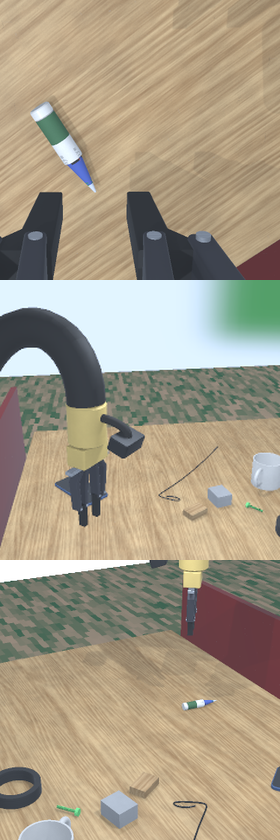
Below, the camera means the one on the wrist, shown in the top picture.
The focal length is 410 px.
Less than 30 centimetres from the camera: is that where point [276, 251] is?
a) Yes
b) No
b

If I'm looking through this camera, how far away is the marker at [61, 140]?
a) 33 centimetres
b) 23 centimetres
a

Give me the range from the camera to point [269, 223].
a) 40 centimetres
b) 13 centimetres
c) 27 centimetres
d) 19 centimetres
a

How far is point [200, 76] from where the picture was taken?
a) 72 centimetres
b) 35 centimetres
b

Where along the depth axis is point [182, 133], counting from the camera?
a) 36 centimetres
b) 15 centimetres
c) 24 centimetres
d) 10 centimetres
a

